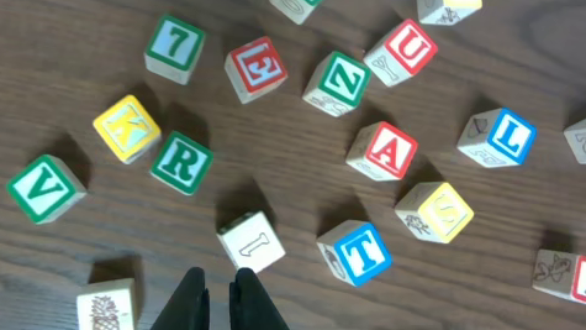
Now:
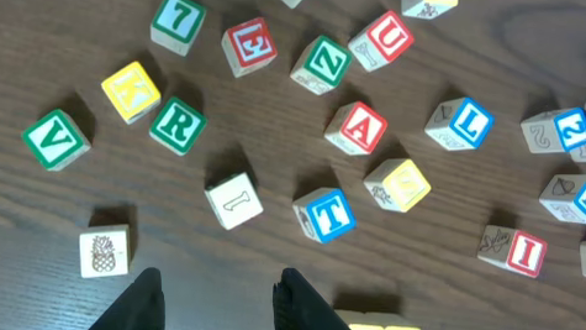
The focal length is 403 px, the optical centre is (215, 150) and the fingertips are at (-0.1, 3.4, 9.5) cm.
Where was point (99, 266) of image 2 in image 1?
out of view
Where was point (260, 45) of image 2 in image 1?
[268, 66]
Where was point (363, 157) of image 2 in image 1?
[392, 183]
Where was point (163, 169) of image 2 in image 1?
[168, 212]
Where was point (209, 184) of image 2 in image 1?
[221, 226]
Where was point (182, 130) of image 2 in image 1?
[187, 168]
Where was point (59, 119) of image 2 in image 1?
[48, 165]
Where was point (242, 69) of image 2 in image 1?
[249, 95]
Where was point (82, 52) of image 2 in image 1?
[71, 88]
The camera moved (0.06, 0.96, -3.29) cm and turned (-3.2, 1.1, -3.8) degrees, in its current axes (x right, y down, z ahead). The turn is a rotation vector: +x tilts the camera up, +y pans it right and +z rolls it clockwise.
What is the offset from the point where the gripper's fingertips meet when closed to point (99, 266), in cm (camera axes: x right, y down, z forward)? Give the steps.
Match in image 1: out of view, so can't triangulate
Depth: about 26.3 cm
Right of the camera = (x - centre x) * depth / focal length = (99 - 215) * 26.3 / 403 = -7.6 cm
Down from the camera = (y - centre y) * depth / focal length = (266 - 150) * 26.3 / 403 = 7.6 cm
From the fingertips = (right, down, depth) - fingertips = (-7.6, 7.6, 26.3) - (-0.1, 3.4, 9.5) = (-7.5, 4.2, 16.8) cm
Would closing now pinch that exact spot? no
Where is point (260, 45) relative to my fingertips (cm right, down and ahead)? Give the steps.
Match in image 1: (268, 66)
Lens distortion: small
Corrected for the turn = (268, 66) rotated by (3.2, -1.1, 3.8) degrees = (267, 46)
Shift in x = 267 - 260 = 7 px, too small to triangulate
Depth: about 28.7 cm
Right of the camera = (x - centre x) * depth / focal length = (260 - 215) * 28.7 / 403 = 3.2 cm
Down from the camera = (y - centre y) * depth / focal length = (45 - 150) * 28.7 / 403 = -7.5 cm
From the fingertips = (right, down, depth) - fingertips = (3.2, -7.5, 28.7) - (-0.1, 3.4, 9.5) = (3.3, -10.9, 19.2) cm
Would closing now pinch that exact spot? no
